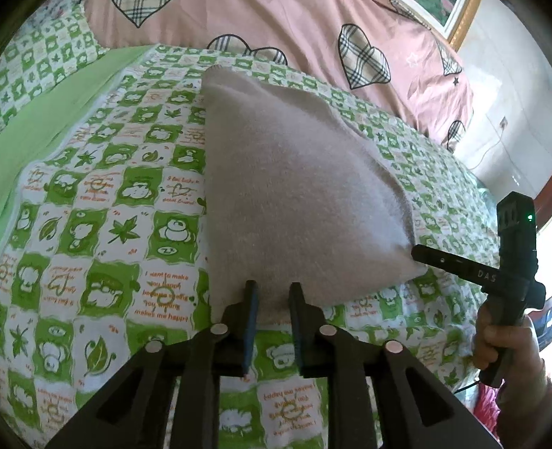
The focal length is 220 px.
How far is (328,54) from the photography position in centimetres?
44.6

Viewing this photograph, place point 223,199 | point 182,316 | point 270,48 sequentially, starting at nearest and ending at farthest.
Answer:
point 182,316
point 223,199
point 270,48

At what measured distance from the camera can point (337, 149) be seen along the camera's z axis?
0.224 metres

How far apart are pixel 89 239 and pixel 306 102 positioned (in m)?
0.304

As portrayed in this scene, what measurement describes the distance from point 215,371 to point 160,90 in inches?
15.21

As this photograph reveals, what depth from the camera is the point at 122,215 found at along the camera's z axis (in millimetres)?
150

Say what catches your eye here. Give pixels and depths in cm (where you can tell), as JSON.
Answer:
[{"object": "plain green strip", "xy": [41, 125]}, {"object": "green-and-white checked bedspread", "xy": [100, 224], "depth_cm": 13.7}, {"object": "beige fleecy garment", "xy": [295, 192], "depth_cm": 16.6}]

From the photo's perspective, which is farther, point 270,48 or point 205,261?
point 270,48

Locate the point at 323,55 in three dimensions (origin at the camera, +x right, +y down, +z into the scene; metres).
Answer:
(0.128, -0.456, 0.447)

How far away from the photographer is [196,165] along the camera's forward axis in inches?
8.38

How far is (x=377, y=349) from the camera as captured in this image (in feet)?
0.223

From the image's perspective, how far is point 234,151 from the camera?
0.590ft

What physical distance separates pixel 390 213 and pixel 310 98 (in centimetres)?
19.8

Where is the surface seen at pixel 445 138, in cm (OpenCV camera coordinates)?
(72.7, -37.7, 67.2)

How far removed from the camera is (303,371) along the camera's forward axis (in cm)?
6.4

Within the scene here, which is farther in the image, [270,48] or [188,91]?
[270,48]

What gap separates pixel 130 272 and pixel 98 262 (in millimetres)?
30

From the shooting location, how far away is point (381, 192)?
0.226 meters
